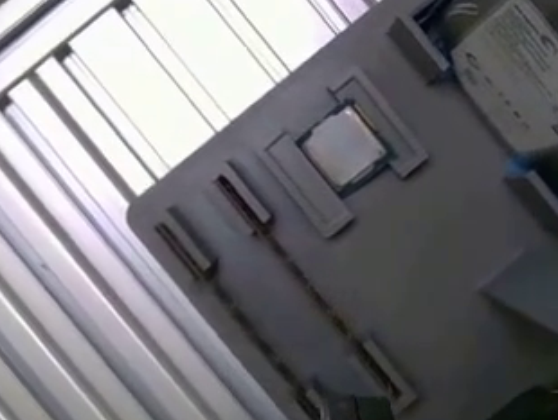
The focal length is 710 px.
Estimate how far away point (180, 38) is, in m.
0.359
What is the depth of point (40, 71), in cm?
36.0
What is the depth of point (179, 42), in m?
0.360
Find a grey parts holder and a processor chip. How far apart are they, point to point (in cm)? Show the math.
Grey parts holder: at (337, 231), depth ≈ 35.2 cm
Processor chip: at (342, 146), depth ≈ 34.5 cm
Gap across the image ≈ 4.1 cm
Depth gap = 35.2 − 34.5 = 0.7 cm
Distance = √(gap across the image² + depth gap²) = √(4.1² + 0.7²) = 4.2 cm
